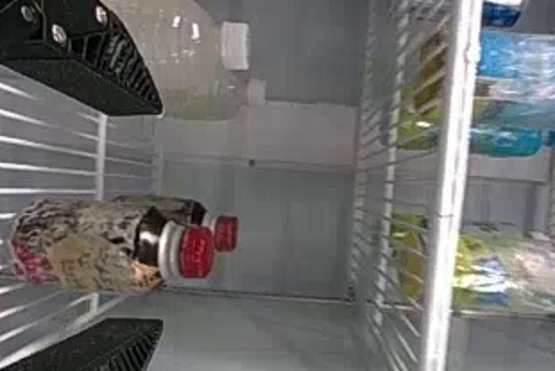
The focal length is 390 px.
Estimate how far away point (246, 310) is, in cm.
47.7
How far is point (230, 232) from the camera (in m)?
0.396
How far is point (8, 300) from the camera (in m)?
0.290
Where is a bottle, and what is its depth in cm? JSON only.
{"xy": [90, 246], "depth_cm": 25.7}
